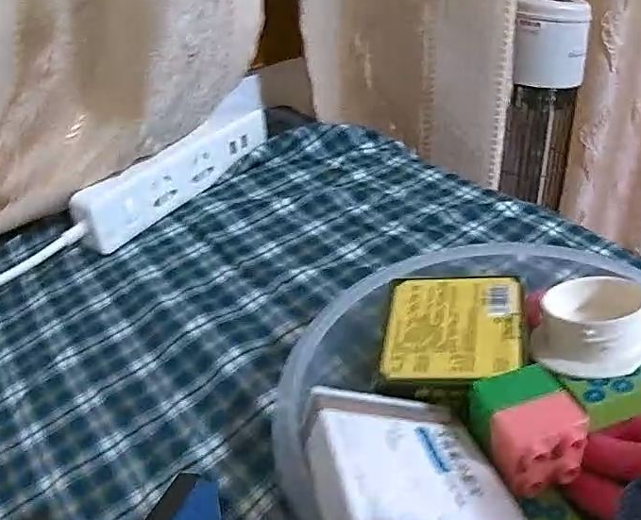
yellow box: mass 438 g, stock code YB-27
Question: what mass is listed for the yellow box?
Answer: 438 g

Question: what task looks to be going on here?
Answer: sorting or picking items from a tub

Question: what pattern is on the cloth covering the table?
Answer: plaid / checkered

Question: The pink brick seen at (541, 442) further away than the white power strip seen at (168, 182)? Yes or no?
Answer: no

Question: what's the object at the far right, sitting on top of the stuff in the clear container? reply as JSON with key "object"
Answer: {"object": "white cup"}

